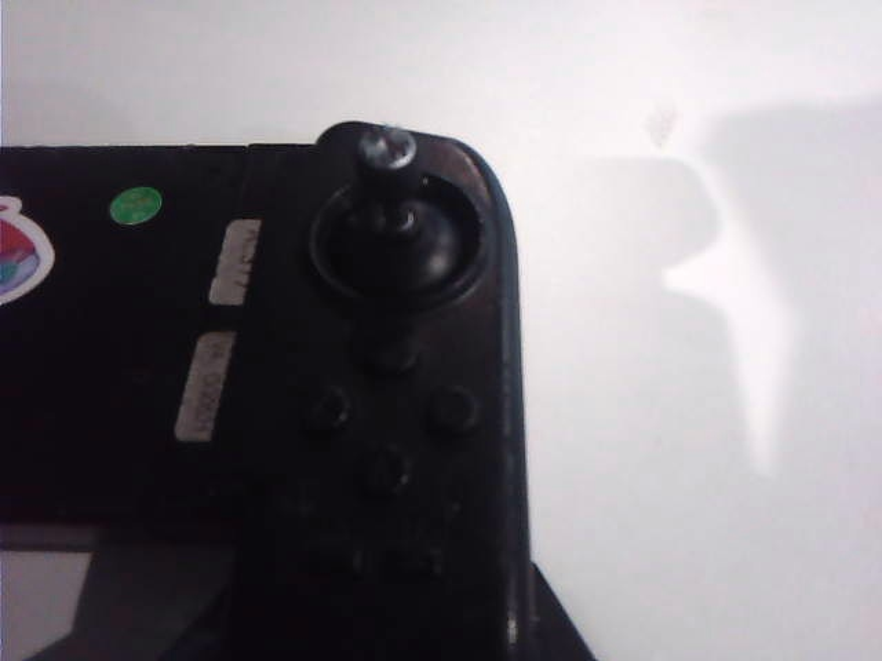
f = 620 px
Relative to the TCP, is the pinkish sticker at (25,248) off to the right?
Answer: No.
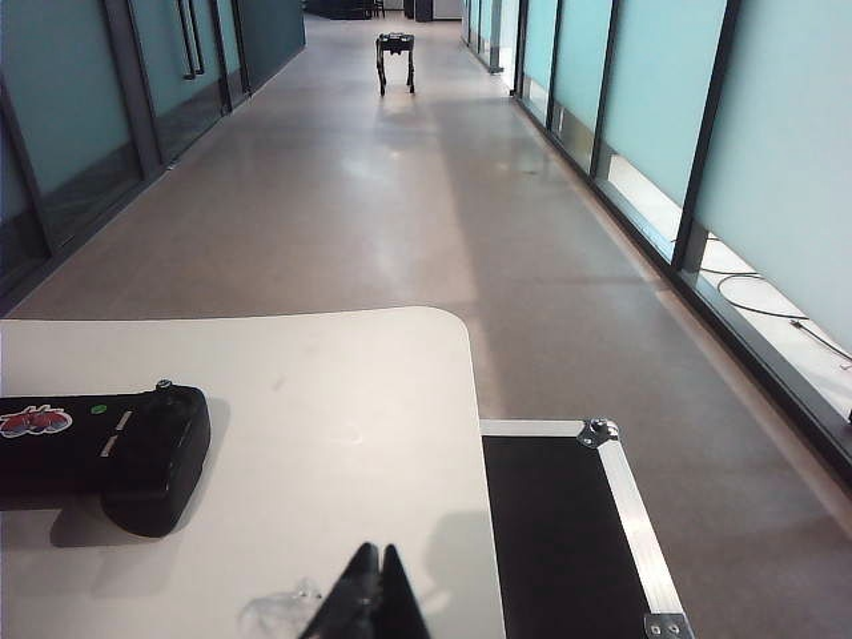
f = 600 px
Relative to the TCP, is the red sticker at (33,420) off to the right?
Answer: No.
